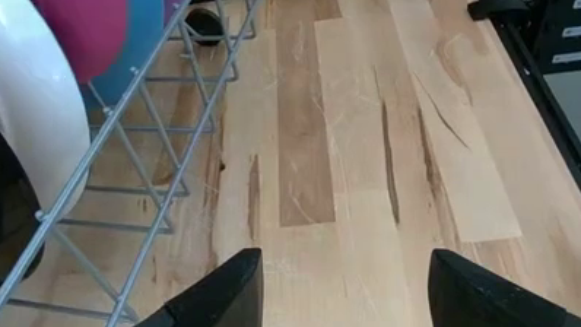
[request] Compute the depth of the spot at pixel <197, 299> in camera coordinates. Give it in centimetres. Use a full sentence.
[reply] The spot at pixel <197, 299> sits 7.7 cm from the camera.
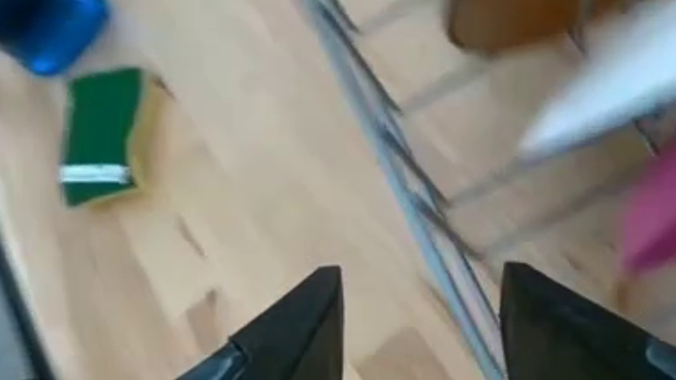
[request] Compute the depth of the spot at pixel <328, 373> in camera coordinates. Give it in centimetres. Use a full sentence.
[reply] The spot at pixel <328, 373> sits 8.5 cm from the camera.
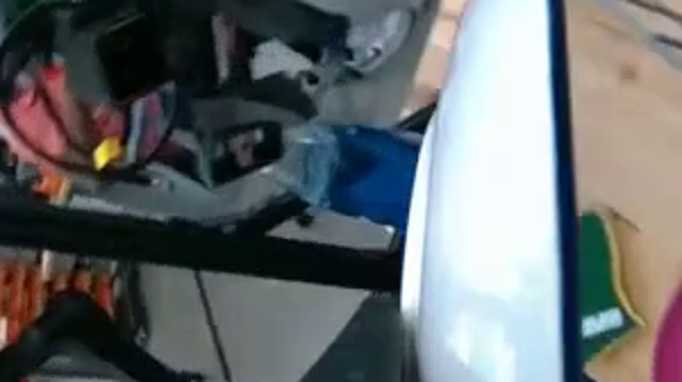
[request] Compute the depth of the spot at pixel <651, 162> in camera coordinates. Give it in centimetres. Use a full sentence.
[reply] The spot at pixel <651, 162> sits 56.9 cm from the camera.
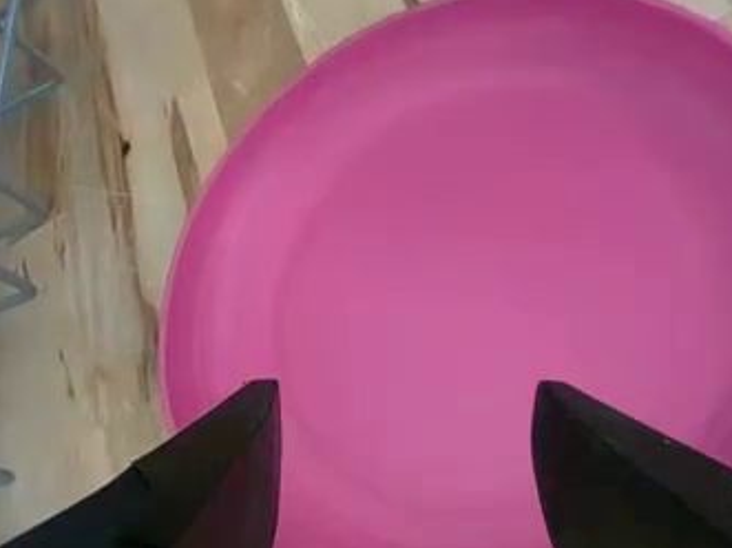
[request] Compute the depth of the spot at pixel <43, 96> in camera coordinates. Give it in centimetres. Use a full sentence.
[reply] The spot at pixel <43, 96> sits 37.4 cm from the camera.
